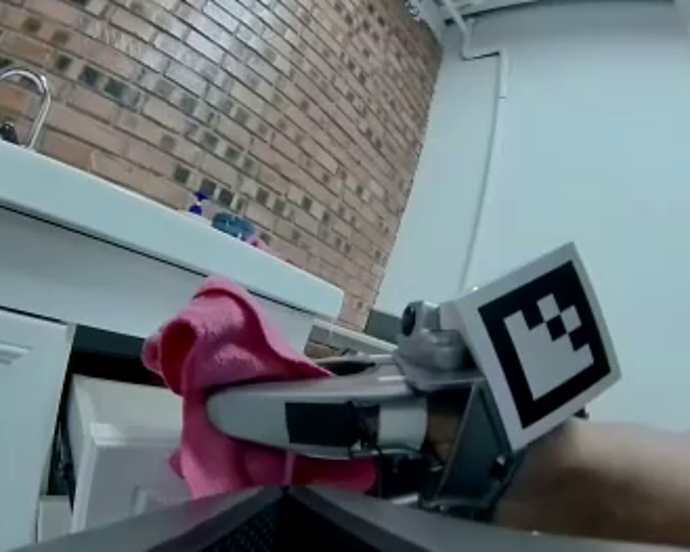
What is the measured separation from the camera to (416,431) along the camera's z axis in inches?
4.96

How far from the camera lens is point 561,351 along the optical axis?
0.12m

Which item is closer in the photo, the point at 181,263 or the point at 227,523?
the point at 227,523

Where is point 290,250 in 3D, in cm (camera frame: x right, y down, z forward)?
(-17.8, -8.6, 104.6)

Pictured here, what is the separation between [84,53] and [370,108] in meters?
1.01

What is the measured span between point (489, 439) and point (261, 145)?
960 millimetres

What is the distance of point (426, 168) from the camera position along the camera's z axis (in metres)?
1.53

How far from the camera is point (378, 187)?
1355 millimetres

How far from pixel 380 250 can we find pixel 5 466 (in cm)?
138.8

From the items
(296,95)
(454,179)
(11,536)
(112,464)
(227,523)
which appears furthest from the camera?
(454,179)

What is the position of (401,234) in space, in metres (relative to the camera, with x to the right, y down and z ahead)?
(0.261, -0.193, 1.492)

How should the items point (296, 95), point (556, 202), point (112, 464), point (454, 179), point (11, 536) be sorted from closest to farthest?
point (112, 464)
point (11, 536)
point (296, 95)
point (556, 202)
point (454, 179)

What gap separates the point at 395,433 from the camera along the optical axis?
0.12 meters

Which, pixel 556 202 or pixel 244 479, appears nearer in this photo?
pixel 244 479

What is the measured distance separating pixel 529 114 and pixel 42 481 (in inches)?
73.52

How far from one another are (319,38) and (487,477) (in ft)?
4.27

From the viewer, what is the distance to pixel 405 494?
13.3cm

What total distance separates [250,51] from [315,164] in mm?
414

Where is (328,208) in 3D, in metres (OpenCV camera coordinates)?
(-0.056, -0.243, 1.150)

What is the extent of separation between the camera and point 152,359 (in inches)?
5.29

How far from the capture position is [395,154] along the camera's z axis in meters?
1.42

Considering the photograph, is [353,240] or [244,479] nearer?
[244,479]

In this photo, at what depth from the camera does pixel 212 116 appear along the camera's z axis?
0.78 m
